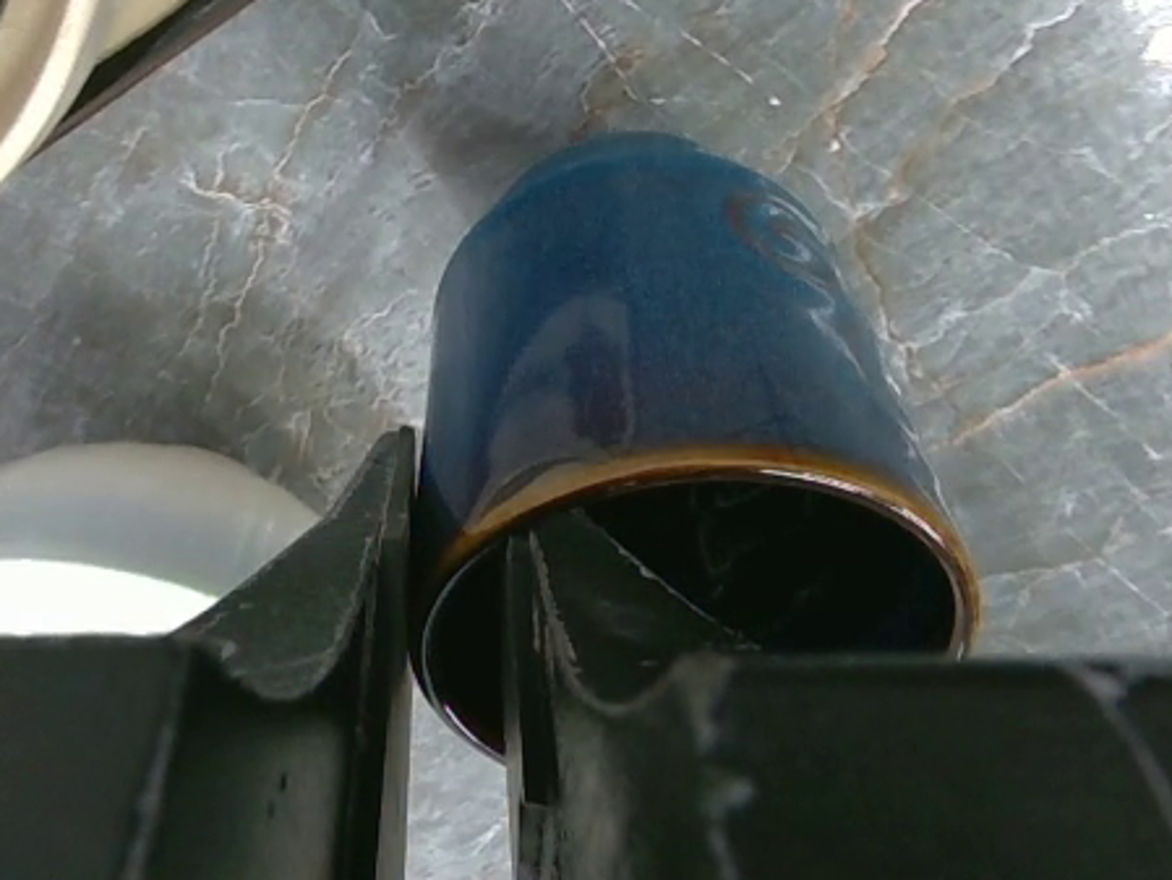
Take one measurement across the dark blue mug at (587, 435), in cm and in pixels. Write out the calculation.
Actual size ≈ 5.5 cm
Opposite edges: (422, 470), (884, 373)
Size in pixels = √((884 - 422)² + (470 - 373)²) = 472 px
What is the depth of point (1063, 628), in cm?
25.8
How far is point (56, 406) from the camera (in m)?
0.23
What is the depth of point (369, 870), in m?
0.07
